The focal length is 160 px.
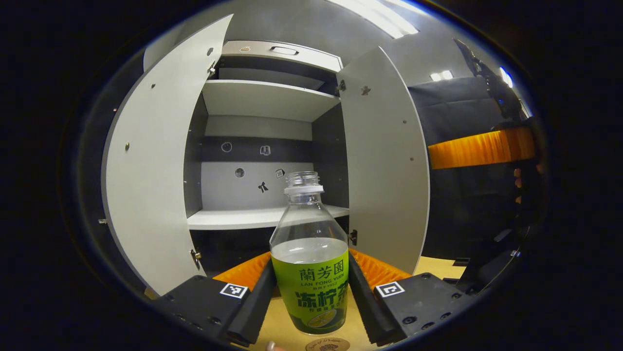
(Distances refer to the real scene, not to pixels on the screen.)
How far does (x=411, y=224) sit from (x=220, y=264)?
0.59 metres

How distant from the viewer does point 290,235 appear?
10.8 centimetres

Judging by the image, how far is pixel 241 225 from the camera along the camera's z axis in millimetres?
326

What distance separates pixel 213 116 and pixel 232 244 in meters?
0.62

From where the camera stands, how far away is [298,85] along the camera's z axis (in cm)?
61.1

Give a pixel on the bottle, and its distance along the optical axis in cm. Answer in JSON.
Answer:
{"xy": [310, 263], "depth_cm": 9.2}

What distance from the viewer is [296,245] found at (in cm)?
10.2

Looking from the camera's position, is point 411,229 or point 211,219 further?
point 211,219

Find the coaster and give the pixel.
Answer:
[327,345]

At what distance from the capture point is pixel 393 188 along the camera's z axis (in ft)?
1.08

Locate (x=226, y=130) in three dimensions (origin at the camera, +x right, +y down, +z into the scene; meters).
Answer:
(-0.352, -0.222, 0.560)

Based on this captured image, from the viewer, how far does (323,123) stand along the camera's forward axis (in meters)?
0.63

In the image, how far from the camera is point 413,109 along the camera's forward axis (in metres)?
0.26

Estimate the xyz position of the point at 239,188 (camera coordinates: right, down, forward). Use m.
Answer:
(-0.285, 0.051, 0.581)

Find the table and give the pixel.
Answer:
(283, 324)

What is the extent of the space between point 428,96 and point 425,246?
1273 millimetres

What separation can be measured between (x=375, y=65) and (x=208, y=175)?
734 millimetres

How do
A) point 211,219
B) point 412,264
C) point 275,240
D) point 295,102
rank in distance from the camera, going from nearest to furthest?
1. point 275,240
2. point 412,264
3. point 211,219
4. point 295,102

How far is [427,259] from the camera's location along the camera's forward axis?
49.5cm

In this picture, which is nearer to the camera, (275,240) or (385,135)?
(275,240)
